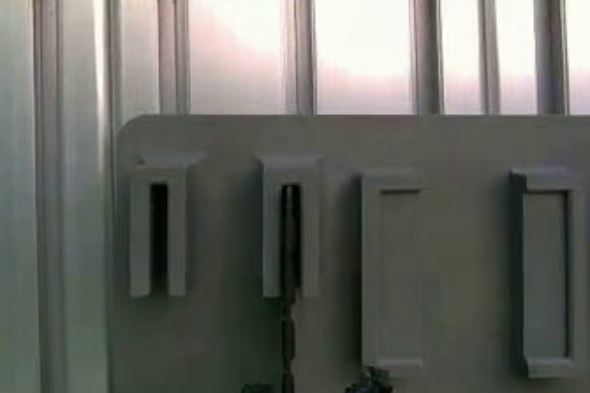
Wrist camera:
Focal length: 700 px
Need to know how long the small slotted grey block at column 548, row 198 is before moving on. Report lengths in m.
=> In the real world, the longest dimension of the small slotted grey block at column 548, row 198 is about 0.060 m.
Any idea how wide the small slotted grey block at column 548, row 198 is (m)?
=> A gripper closing on the small slotted grey block at column 548, row 198 needs an opening of about 0.019 m.
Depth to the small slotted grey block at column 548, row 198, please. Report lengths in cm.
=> The z-distance from the camera to the small slotted grey block at column 548, row 198 is 20.3 cm.
